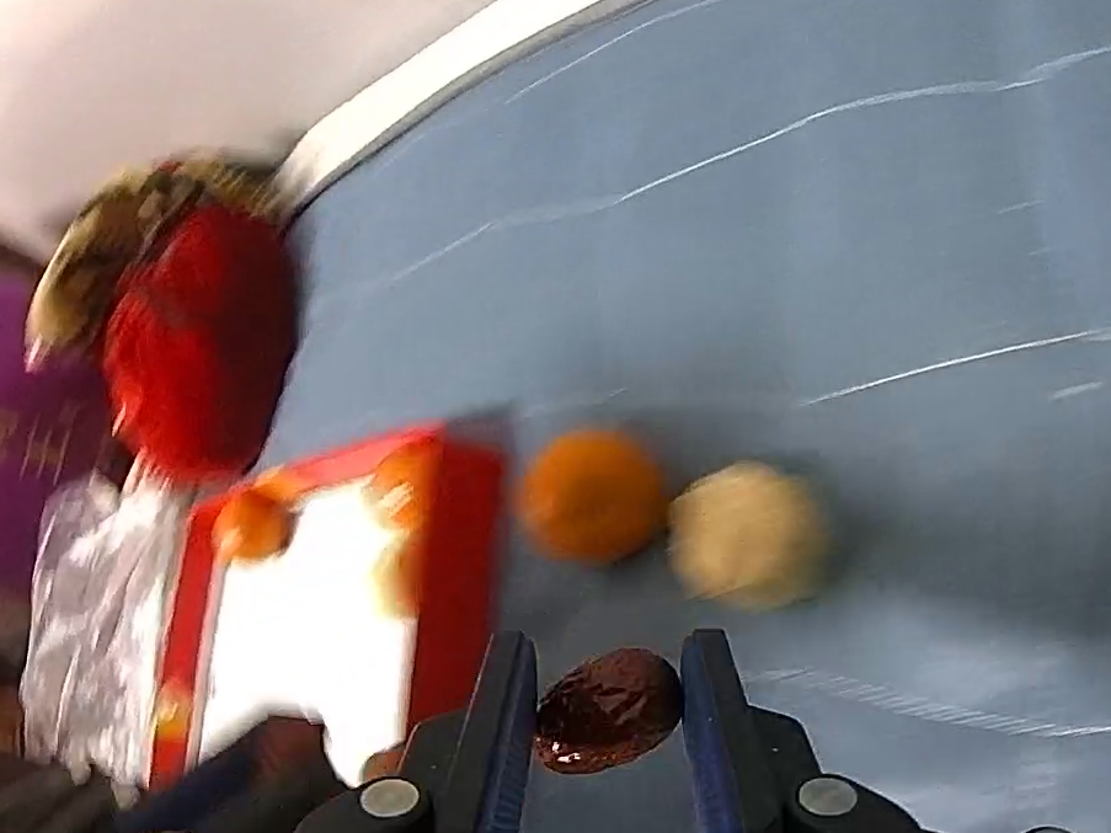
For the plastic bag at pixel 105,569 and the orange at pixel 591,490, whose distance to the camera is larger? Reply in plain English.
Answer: Measured from the camera, the farther of the plastic bag at pixel 105,569 and the orange at pixel 591,490 is the plastic bag.
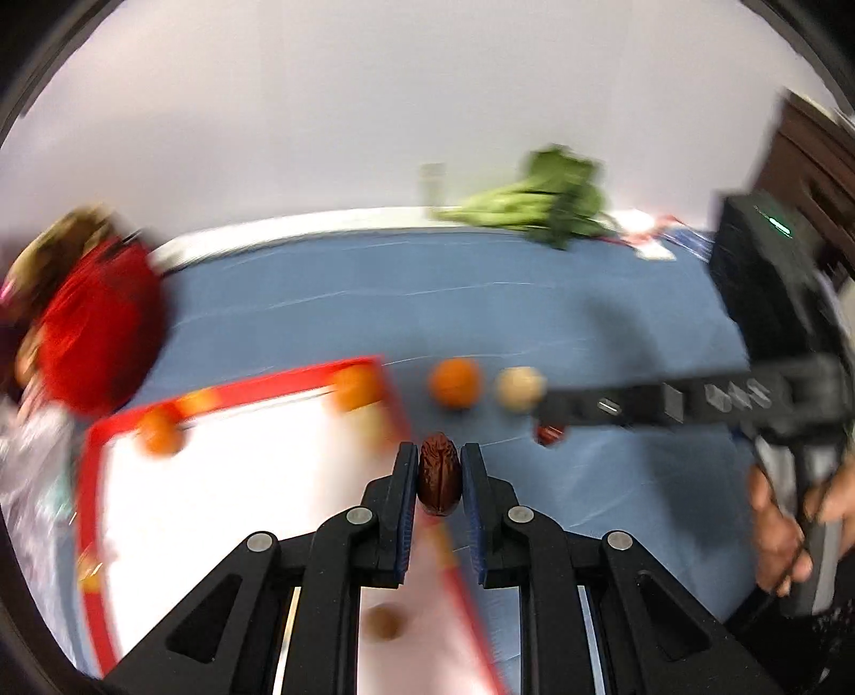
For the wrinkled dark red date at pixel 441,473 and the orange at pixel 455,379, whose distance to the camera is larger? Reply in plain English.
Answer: Measured from the camera, the farther of the wrinkled dark red date at pixel 441,473 and the orange at pixel 455,379 is the orange.
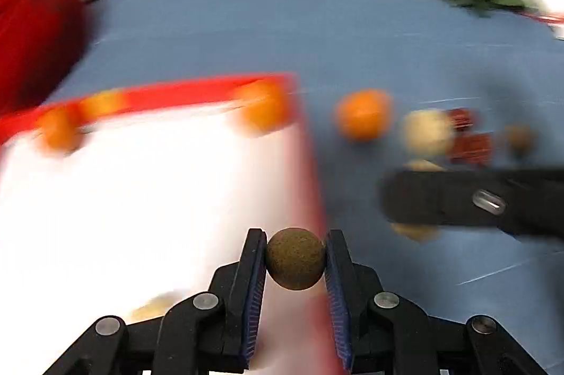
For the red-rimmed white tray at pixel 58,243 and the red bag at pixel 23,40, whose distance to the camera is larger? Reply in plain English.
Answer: Measured from the camera, the farther of the red-rimmed white tray at pixel 58,243 and the red bag at pixel 23,40 is the red bag.
